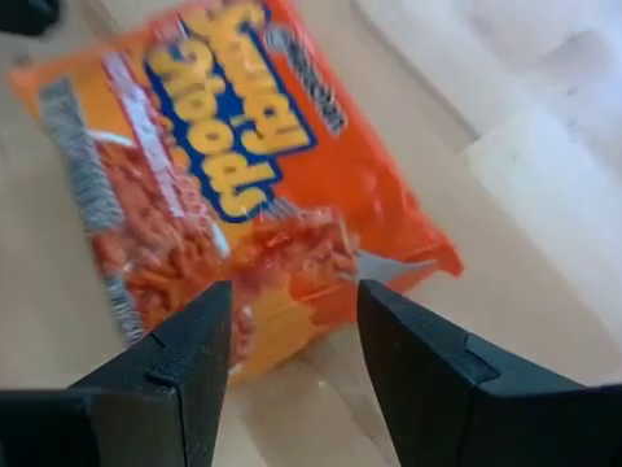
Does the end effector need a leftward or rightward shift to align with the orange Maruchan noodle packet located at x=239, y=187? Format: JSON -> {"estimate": "left"}
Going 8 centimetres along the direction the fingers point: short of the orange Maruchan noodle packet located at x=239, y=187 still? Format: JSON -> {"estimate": false}
